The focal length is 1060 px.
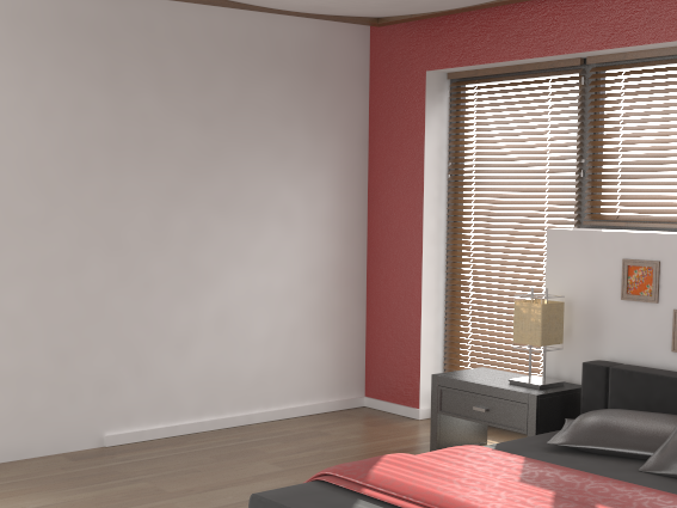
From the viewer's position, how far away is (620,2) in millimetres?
5375

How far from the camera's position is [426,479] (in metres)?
3.82

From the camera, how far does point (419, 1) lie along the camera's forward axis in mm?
5346

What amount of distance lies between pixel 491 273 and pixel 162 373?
6.57 feet

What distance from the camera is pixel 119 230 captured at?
5.66 meters

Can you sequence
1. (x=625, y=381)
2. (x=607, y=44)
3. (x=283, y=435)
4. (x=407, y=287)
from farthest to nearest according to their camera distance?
(x=407, y=287) > (x=283, y=435) > (x=607, y=44) > (x=625, y=381)

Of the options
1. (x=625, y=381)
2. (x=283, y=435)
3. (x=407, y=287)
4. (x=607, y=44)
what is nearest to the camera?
(x=625, y=381)

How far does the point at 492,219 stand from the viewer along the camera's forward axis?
6.27 meters

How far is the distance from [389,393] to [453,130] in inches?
66.1

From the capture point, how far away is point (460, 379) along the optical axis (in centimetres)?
552

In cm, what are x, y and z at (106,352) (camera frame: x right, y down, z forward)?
(-125, 53, 564)

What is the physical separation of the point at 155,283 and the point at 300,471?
136 cm

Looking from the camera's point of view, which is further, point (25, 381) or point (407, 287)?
point (407, 287)

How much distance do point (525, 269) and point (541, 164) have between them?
1.96ft

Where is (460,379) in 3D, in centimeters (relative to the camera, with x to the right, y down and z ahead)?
(63, 65, 552)

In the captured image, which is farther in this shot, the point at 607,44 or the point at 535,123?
the point at 535,123

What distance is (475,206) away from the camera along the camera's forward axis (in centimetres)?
638

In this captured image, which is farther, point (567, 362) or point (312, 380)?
point (312, 380)

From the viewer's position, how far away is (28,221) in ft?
17.4

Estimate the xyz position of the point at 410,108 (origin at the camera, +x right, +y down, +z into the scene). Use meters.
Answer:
(0.43, -0.88, 6.50)

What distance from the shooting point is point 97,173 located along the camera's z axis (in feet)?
18.2

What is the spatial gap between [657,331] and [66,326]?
2962 mm

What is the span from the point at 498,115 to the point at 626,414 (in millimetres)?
2245
